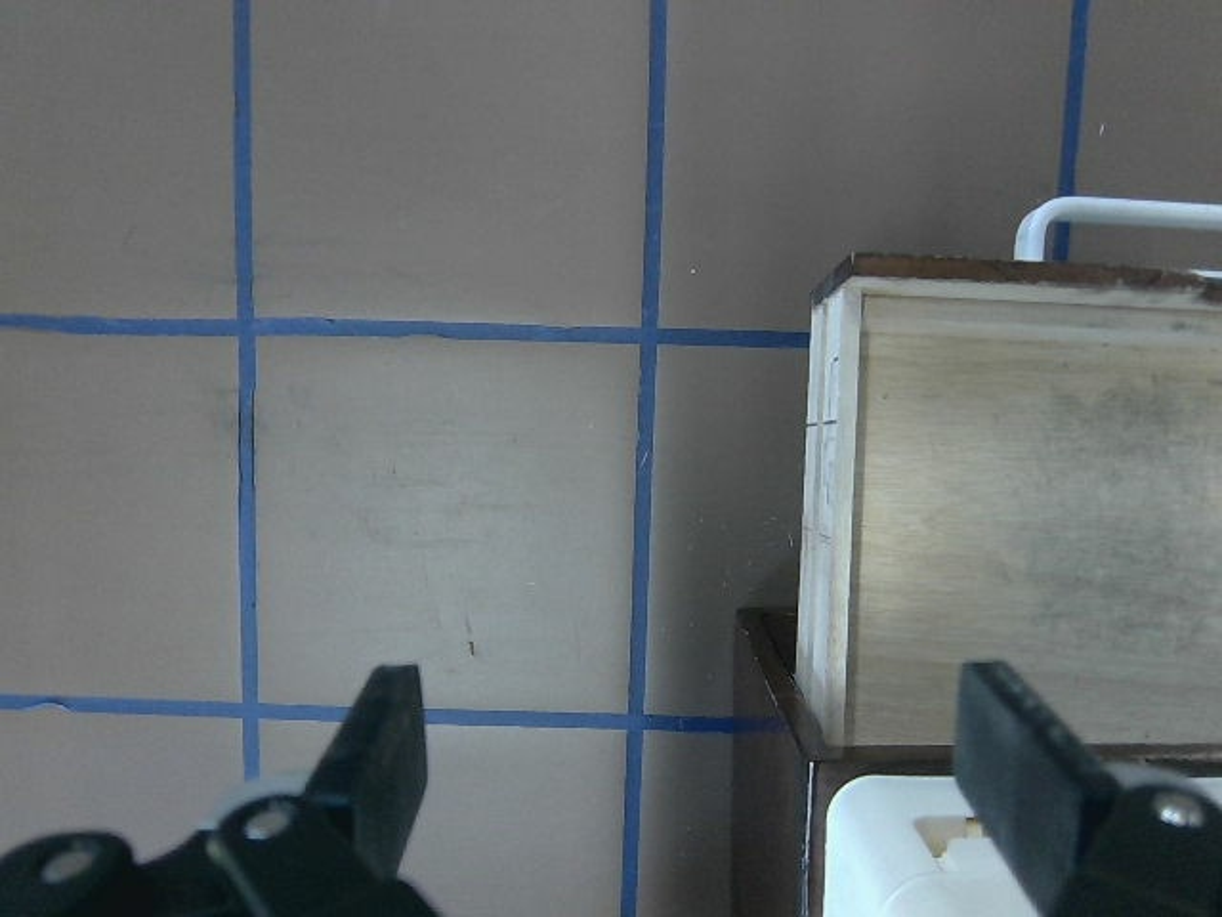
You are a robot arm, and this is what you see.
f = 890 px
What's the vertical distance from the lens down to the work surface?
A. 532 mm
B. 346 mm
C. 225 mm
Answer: A. 532 mm
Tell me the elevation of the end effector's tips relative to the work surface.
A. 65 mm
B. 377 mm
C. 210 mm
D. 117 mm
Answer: B. 377 mm
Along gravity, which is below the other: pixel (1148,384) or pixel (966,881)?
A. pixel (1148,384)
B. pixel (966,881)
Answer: A. pixel (1148,384)
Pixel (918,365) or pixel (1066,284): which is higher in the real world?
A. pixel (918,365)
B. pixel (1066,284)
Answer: B. pixel (1066,284)
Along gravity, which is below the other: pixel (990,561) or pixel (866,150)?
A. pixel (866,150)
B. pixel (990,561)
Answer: A. pixel (866,150)
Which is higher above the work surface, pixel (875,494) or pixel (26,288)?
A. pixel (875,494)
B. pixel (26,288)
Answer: A. pixel (875,494)
